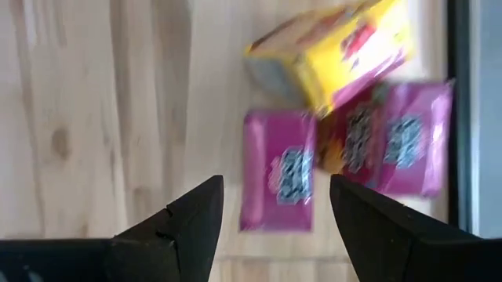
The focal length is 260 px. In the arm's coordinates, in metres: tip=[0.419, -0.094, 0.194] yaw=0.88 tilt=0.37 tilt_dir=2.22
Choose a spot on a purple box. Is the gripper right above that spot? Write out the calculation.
Purple box: pixel (276, 170)
Going straight down, the gripper lands at: (271, 176)
Error right in the image ~ 0.003 m
Error up in the image ~ 0.003 m
Image right, in the arm's axes = (cos(yaw), sin(yaw)) = (cos(0.88), sin(0.88)) = (0.637, 0.771)
Image up, in the arm's axes = (-sin(yaw), cos(yaw)) = (-0.771, 0.637)
Move = error right * image right + error up * image up = 0.003 * (0.637, 0.771) + 0.003 * (-0.771, 0.637) = (0.000, 0.004) m
New position = tip + move = (0.419, -0.094) + (0.000, 0.004) = (0.419, -0.090) m
Distance to move = sqrt(0.000**2 + 0.004**2) = 0.004 m
Lined up (within 0.02 m)? 0.004 < 0.02, so yes
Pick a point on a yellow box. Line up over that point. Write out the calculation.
Yellow box: pixel (333, 51)
Going straight down, the gripper lands at: (271, 176)
Error right in the image ~ 0.033 m
Error up in the image ~ 0.066 m
Image right, in the arm's axes = (cos(yaw), sin(yaw)) = (cos(0.88), sin(0.88)) = (0.637, 0.771)
Image up, in the arm's axes = (-sin(yaw), cos(yaw)) = (-0.771, 0.637)
Move = error right * image right + error up * image up = 0.033 * (0.637, 0.771) + 0.066 * (-0.771, 0.637) = (-0.030, 0.067) m
New position = tip + move = (0.419, -0.094) + (-0.030, 0.067) = (0.389, -0.027) m
Distance to move = sqrt((-0.030)**2 + 0.067**2) = 0.073 m
Already lined up (within 0.02 m)? 0.073 >= 0.02, so no
